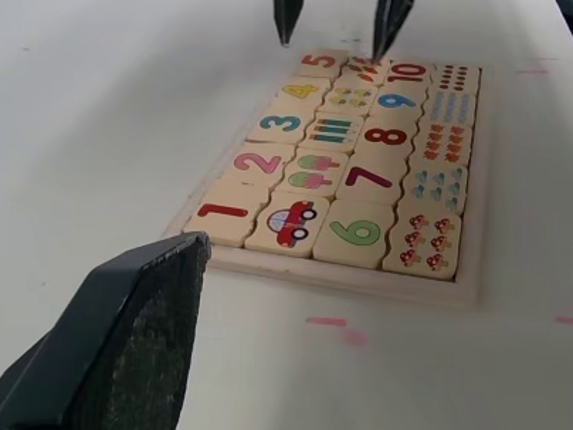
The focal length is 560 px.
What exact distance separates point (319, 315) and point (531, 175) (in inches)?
5.00

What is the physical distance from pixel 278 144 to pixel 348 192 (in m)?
0.054

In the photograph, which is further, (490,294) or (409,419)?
(490,294)

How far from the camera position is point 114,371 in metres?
0.067

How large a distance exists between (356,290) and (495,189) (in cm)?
8.7

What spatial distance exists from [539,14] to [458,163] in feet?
0.721

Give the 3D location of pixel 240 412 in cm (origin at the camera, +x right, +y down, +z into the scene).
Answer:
(-1.4, 6.0, 17.4)

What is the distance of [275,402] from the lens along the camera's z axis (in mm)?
175

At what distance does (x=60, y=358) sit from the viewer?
64 mm

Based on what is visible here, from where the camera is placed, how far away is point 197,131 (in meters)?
0.303

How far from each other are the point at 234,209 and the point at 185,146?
0.207 feet

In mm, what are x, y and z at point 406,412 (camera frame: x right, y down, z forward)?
(36, 60, 168)

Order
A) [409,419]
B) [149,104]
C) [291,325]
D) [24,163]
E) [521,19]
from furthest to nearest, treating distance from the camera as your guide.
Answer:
[521,19] → [149,104] → [24,163] → [291,325] → [409,419]

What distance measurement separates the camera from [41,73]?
1.227 ft

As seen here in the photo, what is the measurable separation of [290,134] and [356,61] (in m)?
0.092

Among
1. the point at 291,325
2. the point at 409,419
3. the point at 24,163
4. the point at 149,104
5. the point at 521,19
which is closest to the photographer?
the point at 409,419

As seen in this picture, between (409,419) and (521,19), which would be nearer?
(409,419)

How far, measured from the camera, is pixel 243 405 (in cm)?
17.5

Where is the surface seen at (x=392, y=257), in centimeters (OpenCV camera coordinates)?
(4.1, 1.6, 21.3)

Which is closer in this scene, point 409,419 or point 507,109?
point 409,419

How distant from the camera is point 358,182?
0.252m

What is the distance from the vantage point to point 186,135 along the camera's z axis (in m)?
0.300

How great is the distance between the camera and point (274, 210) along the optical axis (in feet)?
0.794
